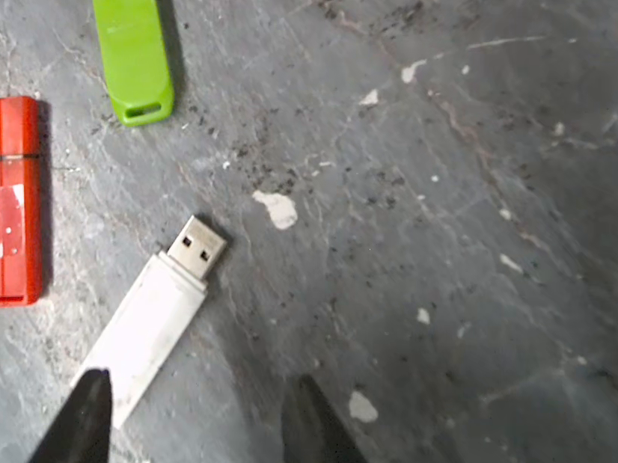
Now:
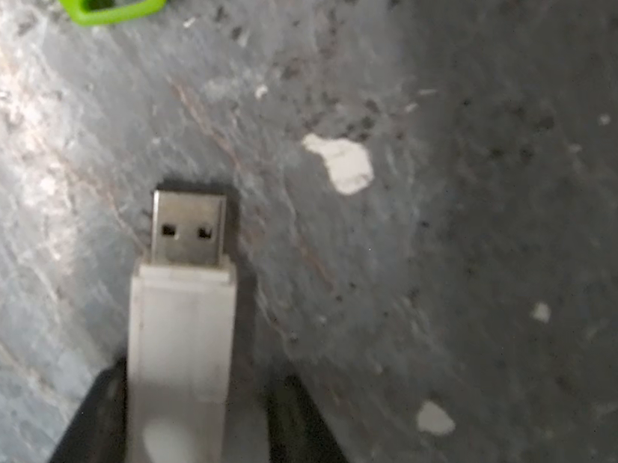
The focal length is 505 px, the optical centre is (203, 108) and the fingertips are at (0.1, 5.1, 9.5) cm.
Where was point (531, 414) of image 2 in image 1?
[433, 403]
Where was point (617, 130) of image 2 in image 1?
[444, 185]
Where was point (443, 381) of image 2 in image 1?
[363, 373]
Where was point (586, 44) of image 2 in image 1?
[413, 133]
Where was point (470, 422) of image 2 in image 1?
[388, 411]
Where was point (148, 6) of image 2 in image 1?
[161, 114]
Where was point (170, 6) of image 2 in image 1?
[174, 116]
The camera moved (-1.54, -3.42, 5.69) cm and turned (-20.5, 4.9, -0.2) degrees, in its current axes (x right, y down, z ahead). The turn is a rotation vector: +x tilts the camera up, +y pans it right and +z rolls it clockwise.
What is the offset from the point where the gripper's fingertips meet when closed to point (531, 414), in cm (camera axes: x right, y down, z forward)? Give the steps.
In image 1: (433, 403)
Lens distortion: small
With the camera's turn undone = (433, 403) rotated by (20.5, -4.9, 0.2) degrees = (358, 190)
Parallax in y = 190 - 414 = -224 px
Pixels from centre = 190 - 108 = 82 px
Depth = (focal length * move down - pixels from centre * move ahead) / parallax = (505 * (-3.42) - 82 * 5.69) / (-224) = (-1727.1 - 466.58) / (-224) = -2193.68 / (-224) = 9.8 cm
Right of the camera ~ 6.4 cm
Down from the camera ~ 5.6 cm
Offset = (right, down, depth) - fingertips = (6.4, 5.6, 9.8) - (0.1, 5.1, 9.5) = (6.3, 0.5, 0.3) cm
Is that point where the fingertips would close? no
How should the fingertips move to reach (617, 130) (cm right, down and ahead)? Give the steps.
In image 1: (444, 185)
Lens distortion: small
With the camera's turn undone = (444, 185) rotated by (20.5, -4.9, 0.2) degrees = (395, 3)
Parallax in x = 395 - 617 = -222 px
Pixels from centre = 395 - 203 = 192 px
Depth = (focal length * move right - pixels from centre * move ahead) / parallax = (505 * (-1.54) - 192 * 5.69) / (-222) = (-777.7 - 1092.48) / (-222) = -1870.18 / (-222) = 8.4 cm
Right of the camera = (x - centre x) * depth / focal length = (617 - 203) * 8.4 / 505 = 6.9 cm
Down from the camera = (y - centre y) * depth / focal length = (130 - 108) * 8.4 / 505 = 0.4 cm
Offset = (right, down, depth) - fingertips = (6.9, 0.4, 8.4) - (0.1, 5.1, 9.5) = (6.8, -4.7, -1.1) cm
Is that point where the fingertips would close? no
